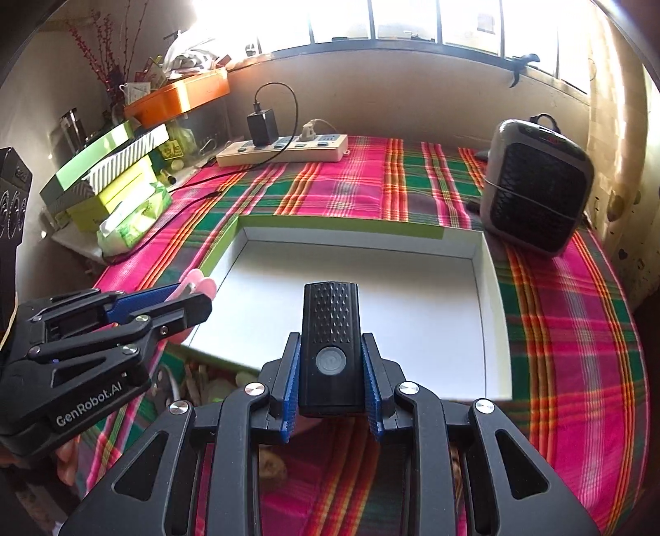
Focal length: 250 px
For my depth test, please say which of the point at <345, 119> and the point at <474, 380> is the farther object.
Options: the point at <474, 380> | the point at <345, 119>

the point at <345, 119>

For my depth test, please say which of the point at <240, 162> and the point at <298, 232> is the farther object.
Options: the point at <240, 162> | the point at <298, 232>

the point at <240, 162>

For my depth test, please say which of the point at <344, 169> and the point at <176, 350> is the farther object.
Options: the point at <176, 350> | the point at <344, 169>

the point at <344, 169>

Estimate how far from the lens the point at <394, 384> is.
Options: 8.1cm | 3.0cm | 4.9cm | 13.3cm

8.1cm

